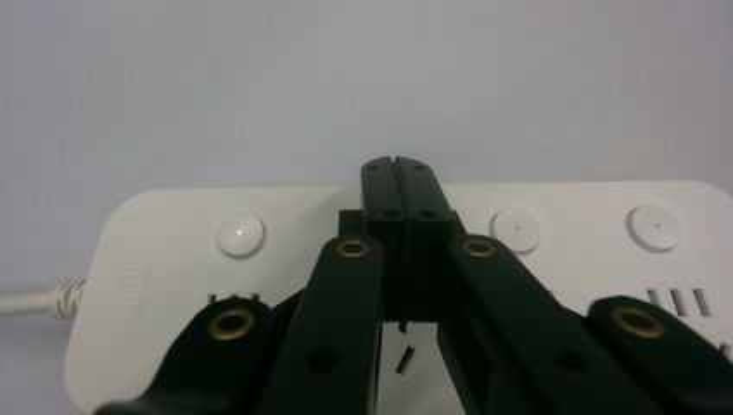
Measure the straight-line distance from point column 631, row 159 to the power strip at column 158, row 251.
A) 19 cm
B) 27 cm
A
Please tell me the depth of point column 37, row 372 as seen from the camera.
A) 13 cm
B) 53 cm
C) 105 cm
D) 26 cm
A
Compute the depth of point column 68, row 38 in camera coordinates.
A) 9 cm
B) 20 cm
B
